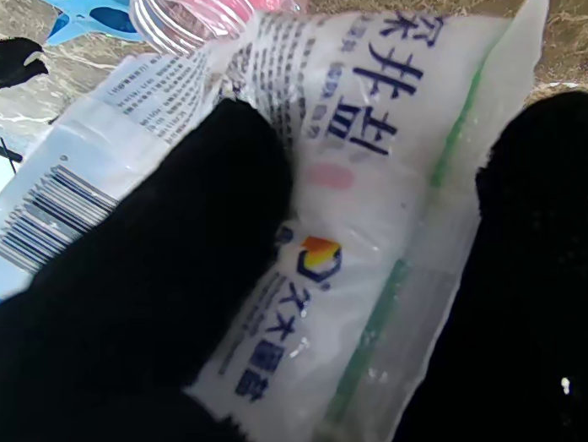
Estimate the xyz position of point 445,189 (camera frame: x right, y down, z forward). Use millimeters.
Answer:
(25, -5, 74)

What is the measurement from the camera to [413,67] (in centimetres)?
7.4

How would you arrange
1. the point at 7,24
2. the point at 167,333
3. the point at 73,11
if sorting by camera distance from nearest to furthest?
the point at 167,333
the point at 73,11
the point at 7,24

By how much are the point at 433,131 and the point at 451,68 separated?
0.035ft

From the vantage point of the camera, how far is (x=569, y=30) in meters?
0.29

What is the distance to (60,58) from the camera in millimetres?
528

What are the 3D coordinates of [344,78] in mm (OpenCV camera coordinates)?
(9, -24, 77)

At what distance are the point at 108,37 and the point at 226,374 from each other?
1.519ft

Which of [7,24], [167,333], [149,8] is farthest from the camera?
[7,24]

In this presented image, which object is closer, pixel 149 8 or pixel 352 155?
pixel 352 155

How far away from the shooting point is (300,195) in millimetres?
77

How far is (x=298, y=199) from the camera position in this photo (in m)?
0.08

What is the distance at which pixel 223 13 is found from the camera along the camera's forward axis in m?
0.19

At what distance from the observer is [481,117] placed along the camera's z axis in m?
0.07

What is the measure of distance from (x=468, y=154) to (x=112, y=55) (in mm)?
489

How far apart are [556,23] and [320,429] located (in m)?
0.32

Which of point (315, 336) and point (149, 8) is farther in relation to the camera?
point (149, 8)

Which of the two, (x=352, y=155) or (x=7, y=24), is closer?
(x=352, y=155)

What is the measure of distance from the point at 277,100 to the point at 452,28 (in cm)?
3.2

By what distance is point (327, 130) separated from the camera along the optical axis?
0.08 meters

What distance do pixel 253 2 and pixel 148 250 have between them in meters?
0.15

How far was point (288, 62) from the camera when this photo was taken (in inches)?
3.23

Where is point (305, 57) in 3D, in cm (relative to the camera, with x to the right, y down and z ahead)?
(0.2, -2.8, 8.0)
